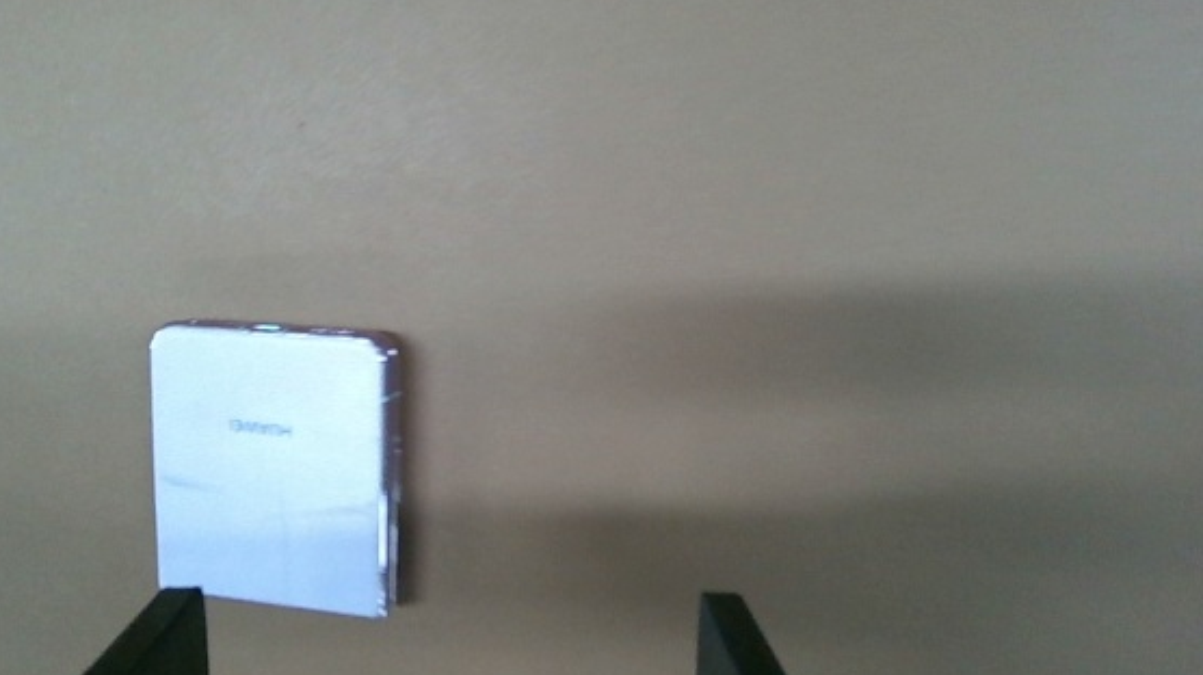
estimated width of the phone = 2.9 inches
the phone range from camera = 9.5 inches
